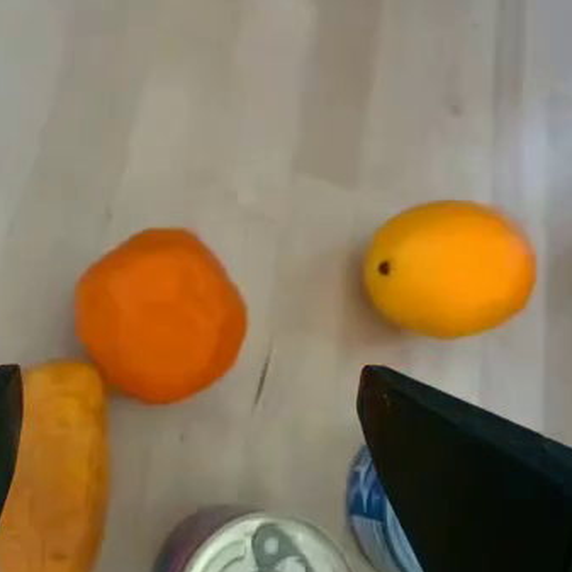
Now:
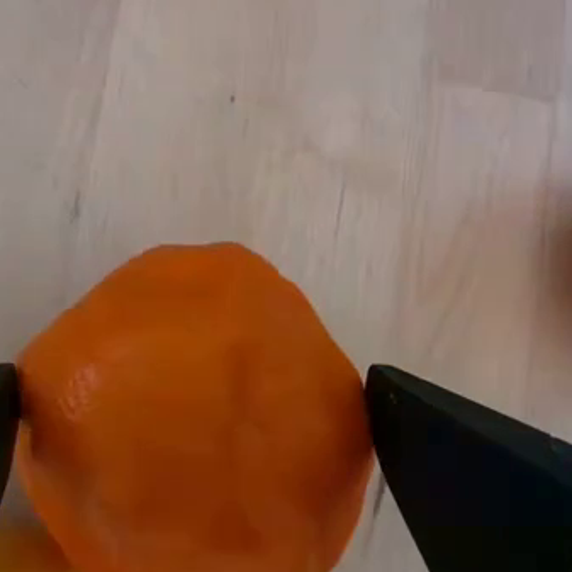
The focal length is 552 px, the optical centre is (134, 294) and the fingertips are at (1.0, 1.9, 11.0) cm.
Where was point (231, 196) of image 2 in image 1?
[193, 221]
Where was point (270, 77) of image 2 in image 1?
[214, 164]
